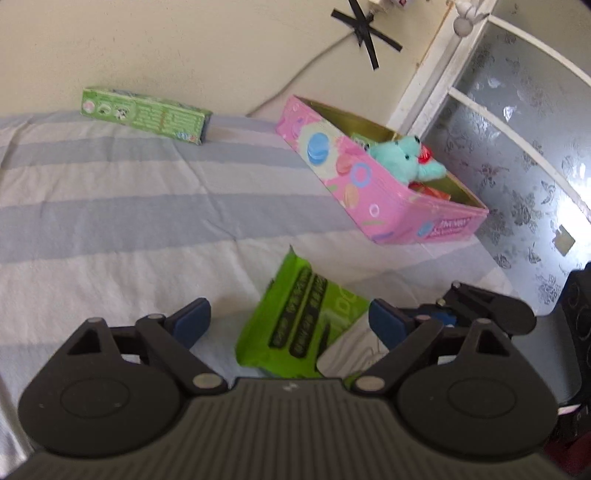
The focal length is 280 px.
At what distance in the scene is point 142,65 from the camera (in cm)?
30.3

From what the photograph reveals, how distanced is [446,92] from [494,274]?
1.611ft

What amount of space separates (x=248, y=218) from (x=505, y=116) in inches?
26.23

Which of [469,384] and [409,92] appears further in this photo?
[409,92]

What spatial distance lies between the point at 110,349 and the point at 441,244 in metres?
0.409

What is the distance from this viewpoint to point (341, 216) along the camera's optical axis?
0.304 metres

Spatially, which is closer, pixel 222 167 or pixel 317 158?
pixel 222 167

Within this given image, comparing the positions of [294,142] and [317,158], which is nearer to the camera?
[317,158]

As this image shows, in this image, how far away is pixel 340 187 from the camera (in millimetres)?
326

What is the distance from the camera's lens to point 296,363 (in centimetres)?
13.3

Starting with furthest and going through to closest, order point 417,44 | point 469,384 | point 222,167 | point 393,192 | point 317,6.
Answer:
point 417,44 → point 317,6 → point 222,167 → point 393,192 → point 469,384

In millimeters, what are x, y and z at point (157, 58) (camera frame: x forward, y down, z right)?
(307, -262, -191)

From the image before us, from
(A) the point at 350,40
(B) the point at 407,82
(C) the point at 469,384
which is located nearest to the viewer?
(C) the point at 469,384

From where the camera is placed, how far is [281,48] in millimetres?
396

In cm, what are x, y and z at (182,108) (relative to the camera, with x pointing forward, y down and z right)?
(28.2, -15.2, -12.4)

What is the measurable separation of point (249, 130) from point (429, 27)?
56.3 cm

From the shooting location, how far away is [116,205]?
18.5cm

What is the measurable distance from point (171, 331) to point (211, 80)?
1.364 ft

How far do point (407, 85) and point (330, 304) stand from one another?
693 millimetres

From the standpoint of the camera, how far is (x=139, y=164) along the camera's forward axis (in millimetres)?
234

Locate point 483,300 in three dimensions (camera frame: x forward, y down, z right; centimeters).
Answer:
(18.2, 5.2, 16.2)

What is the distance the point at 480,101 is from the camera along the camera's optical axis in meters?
0.509

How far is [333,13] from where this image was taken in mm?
375
